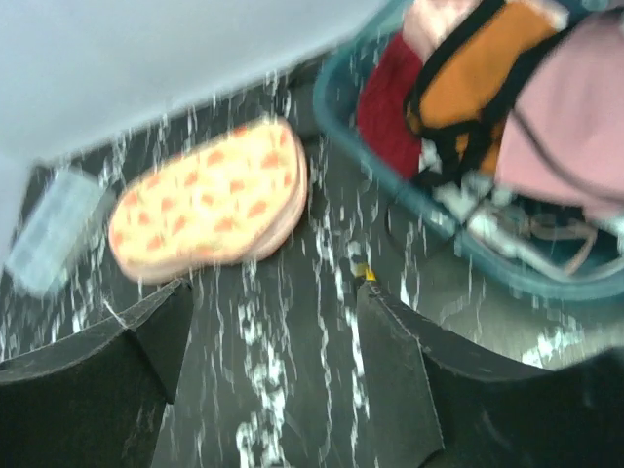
Q: How far from the camera would you say the spot at pixel (328,343) is? I need it in cm.
A: 43.8 centimetres.
Q: Let me know whether the spot at pixel (248,429) is farther from the camera than 20 centimetres. Yes or no?
A: Yes.
Q: So how far away from us is the spot at pixel (430,37) in this picture? I need it in cm.
A: 38.9 centimetres.
Q: How far does the camera sit from the spot at pixel (250,341)? I need it in cm.
A: 47.8 centimetres.
Q: Is the spot at pixel (89,256) more distant from the camera than 40 centimetres? Yes or no?
A: Yes.
Q: Which of the spot at pixel (571,150) and the spot at pixel (287,207) is at the front, depth-wise?
A: The spot at pixel (571,150).
Q: Please give distance of the spot at pixel (571,150) from the spot at pixel (287,207). I need it in cm.
A: 28.5 centimetres.
